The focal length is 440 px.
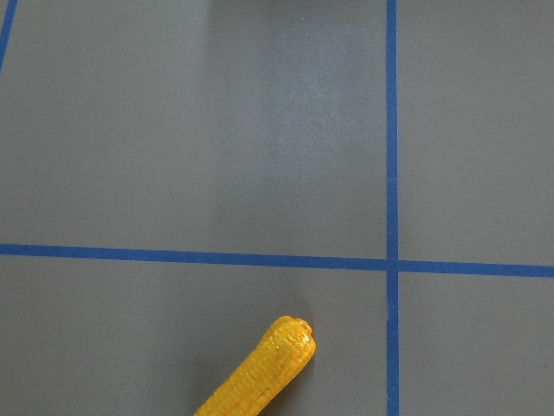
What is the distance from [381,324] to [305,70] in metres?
0.250

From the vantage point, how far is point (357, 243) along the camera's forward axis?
38.7cm

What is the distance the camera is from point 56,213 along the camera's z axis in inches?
16.08

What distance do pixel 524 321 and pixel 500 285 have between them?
35 millimetres

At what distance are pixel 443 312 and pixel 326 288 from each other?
0.333 ft

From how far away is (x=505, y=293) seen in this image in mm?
370

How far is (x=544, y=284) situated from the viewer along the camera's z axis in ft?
1.215

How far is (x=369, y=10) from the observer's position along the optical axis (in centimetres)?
44.1

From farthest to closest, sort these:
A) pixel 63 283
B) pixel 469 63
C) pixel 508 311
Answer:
pixel 469 63 > pixel 63 283 > pixel 508 311

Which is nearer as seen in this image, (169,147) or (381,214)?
(381,214)

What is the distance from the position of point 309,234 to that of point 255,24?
0.732ft

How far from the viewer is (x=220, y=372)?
1.208 feet

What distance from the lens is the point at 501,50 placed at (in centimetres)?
42.3

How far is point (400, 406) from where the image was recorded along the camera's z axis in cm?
35.5

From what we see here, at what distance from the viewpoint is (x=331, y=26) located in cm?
43.9

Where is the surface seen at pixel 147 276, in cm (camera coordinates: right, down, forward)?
(-11.5, 6.1, 39.0)

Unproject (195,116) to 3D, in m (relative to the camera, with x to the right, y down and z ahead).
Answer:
(-0.079, -0.088, 0.424)

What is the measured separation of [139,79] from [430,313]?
1.152ft

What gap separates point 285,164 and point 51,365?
269 mm

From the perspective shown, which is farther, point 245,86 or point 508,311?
point 245,86

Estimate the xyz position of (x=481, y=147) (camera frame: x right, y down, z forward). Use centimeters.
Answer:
(19.0, -5.7, 40.1)

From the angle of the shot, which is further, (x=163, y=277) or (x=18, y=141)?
(x=18, y=141)

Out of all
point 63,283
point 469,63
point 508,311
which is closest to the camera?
point 508,311
